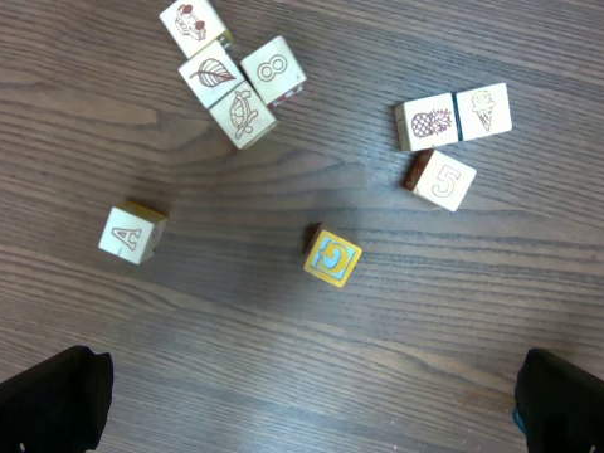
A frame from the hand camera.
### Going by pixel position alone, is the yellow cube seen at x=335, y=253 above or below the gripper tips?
Above.

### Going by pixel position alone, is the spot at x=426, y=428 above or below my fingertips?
Below.

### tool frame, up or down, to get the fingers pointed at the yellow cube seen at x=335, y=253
Down.

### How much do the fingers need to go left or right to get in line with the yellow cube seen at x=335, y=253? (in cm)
Right by 2.4 centimetres.

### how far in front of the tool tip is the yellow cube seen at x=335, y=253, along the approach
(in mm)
160 millimetres.

